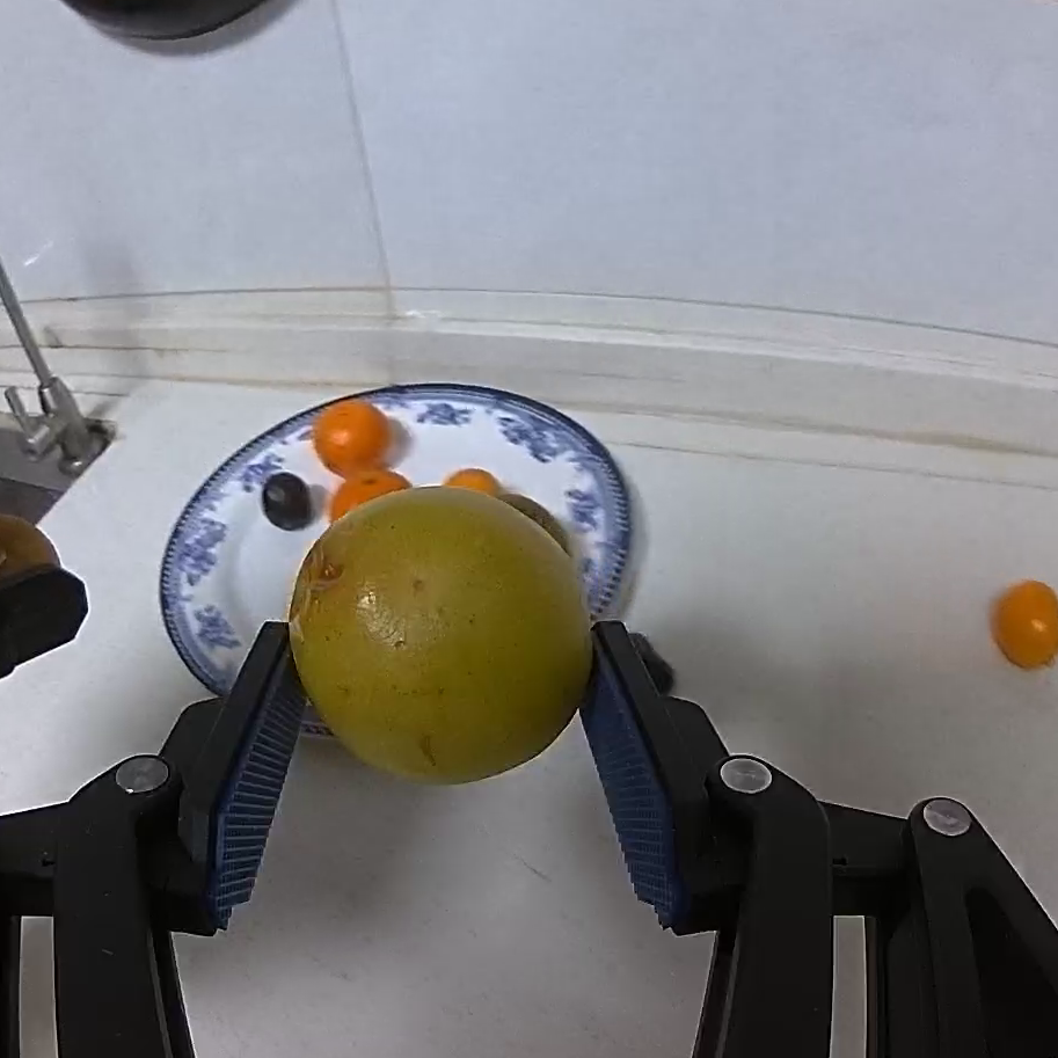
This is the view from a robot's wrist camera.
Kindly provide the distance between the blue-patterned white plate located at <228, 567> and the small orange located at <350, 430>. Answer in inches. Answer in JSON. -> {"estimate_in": 3.6}
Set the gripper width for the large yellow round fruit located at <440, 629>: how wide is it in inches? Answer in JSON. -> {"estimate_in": 1.8}
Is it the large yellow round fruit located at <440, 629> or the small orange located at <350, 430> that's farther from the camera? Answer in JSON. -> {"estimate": "small orange"}
